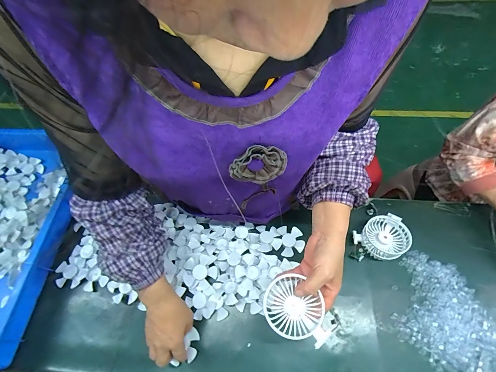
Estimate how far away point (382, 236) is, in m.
0.54
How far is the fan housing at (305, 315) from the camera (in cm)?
38.8
